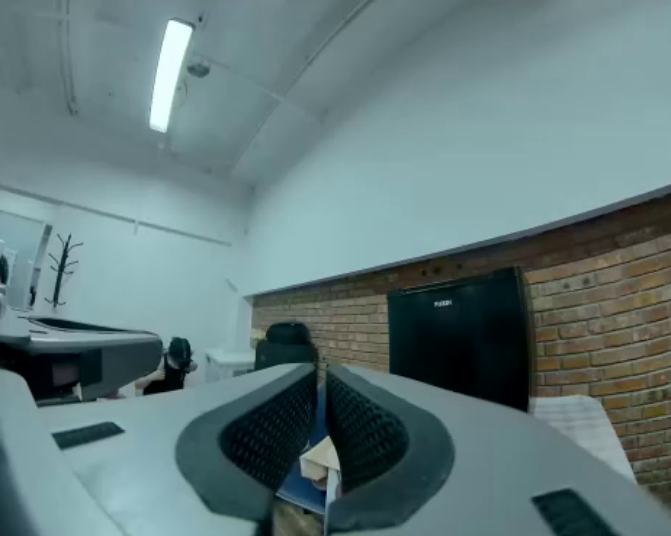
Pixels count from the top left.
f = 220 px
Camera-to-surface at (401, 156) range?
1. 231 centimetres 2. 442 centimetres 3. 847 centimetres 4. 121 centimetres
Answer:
4
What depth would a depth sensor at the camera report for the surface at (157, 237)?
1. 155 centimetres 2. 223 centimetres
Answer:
2
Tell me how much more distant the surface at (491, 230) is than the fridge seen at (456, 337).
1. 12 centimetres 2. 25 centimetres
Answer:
2
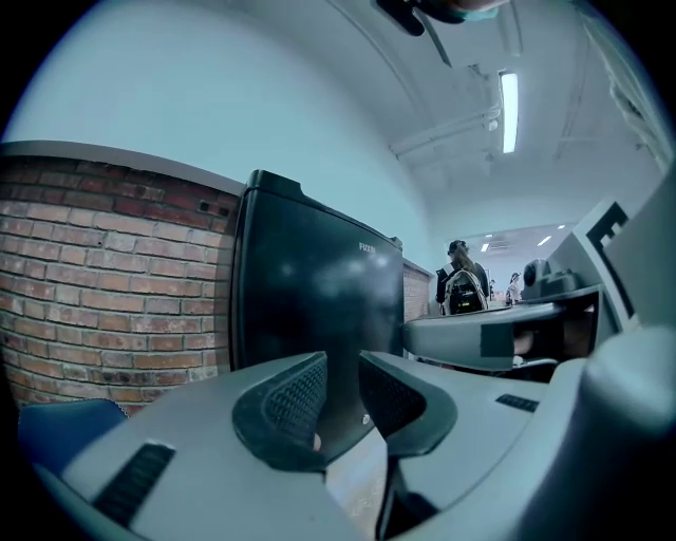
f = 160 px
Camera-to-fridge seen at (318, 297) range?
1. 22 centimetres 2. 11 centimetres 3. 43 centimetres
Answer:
1
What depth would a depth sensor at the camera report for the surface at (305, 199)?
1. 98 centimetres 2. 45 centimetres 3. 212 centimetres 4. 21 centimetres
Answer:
4
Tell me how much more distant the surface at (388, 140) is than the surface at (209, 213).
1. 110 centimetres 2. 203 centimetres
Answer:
1
